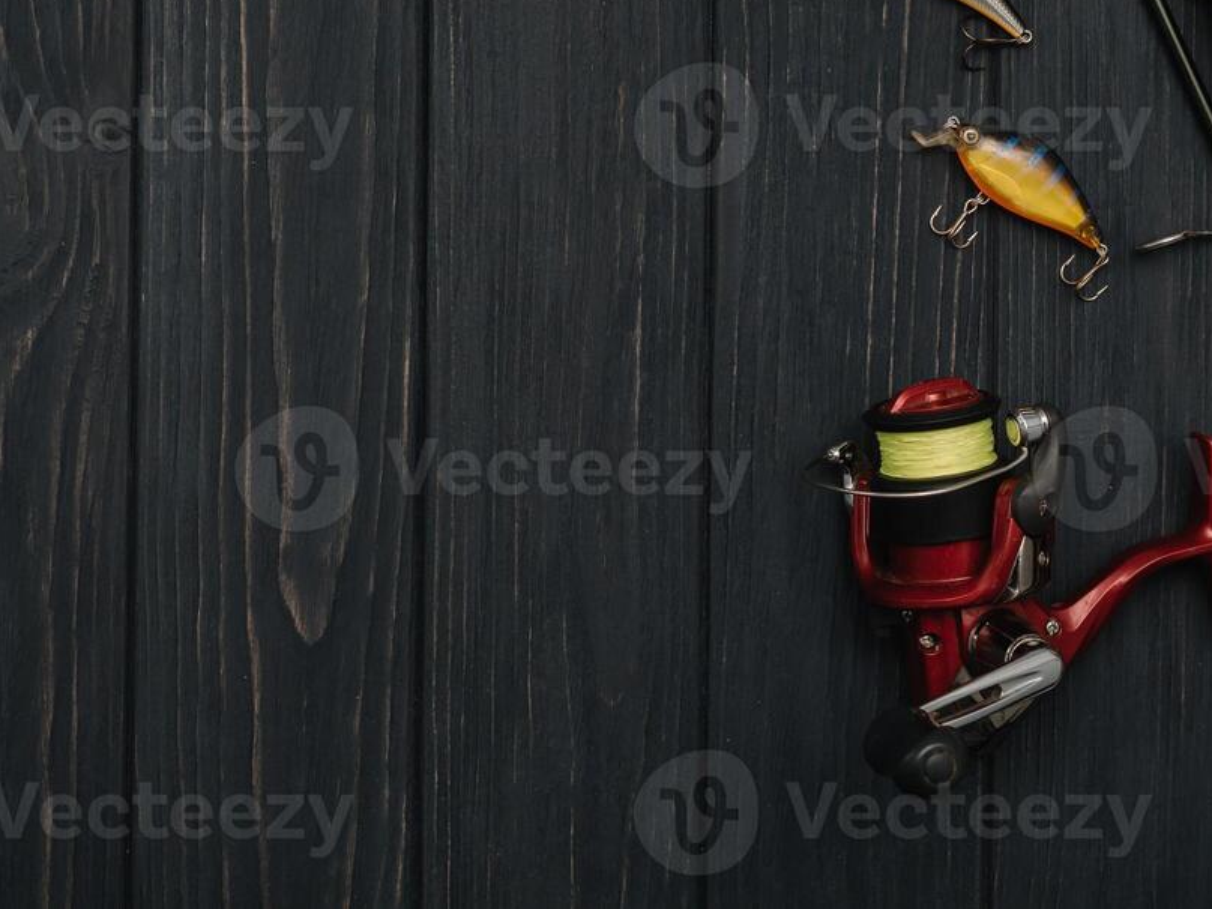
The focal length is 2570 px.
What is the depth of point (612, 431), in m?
0.836
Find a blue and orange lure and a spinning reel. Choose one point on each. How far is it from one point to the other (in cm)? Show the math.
Blue and orange lure: pixel (1020, 196), depth: about 82.5 cm
Spinning reel: pixel (982, 568), depth: about 79.1 cm
Difference across the image: about 11.6 cm
Depth difference = 82.5 - 79.1 = 3.4 cm
Distance = sqrt(difference across the image^2 + depth difference^2) = sqrt(11.6^2 + 3.4^2) = 12.1 cm
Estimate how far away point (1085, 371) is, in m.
0.835
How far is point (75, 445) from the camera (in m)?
0.837
